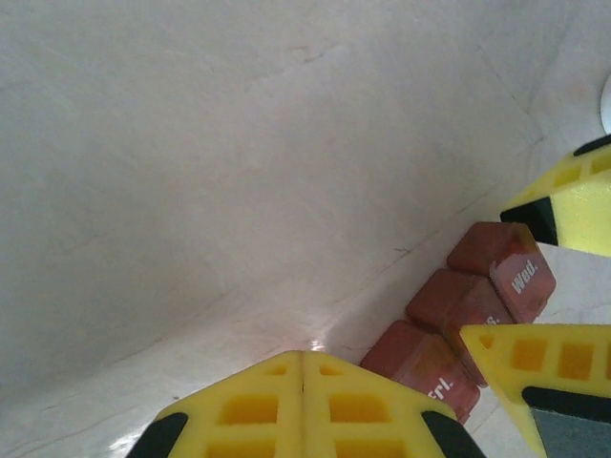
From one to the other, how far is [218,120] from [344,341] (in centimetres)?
8.9

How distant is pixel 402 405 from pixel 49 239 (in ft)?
0.304

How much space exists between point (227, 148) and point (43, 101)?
0.048 m

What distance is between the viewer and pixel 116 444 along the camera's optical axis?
10.7 cm

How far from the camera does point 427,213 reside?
152mm

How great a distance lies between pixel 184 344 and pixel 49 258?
0.145ft

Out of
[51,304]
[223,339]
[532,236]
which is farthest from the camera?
[532,236]

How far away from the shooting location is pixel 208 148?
112 mm

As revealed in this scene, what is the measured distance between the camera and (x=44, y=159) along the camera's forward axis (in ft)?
0.309

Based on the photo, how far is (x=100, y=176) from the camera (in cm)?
10.0

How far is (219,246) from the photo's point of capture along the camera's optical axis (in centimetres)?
11.6

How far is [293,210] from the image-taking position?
12.6 centimetres

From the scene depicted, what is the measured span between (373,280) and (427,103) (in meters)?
0.072

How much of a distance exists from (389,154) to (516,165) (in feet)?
0.243

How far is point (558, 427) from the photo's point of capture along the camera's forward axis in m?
0.092

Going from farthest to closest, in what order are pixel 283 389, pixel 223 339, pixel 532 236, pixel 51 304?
pixel 532 236
pixel 223 339
pixel 51 304
pixel 283 389

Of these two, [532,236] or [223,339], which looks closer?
[223,339]

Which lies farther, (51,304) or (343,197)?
(343,197)

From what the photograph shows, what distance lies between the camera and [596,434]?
8.5cm

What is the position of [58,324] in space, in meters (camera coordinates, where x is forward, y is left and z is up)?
(0.099, 0.064, -0.025)

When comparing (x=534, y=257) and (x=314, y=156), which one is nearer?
(x=314, y=156)

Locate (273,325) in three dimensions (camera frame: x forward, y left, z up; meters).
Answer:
(0.126, 0.009, -0.032)

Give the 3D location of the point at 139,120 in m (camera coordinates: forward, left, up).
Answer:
(0.103, 0.044, 0.030)
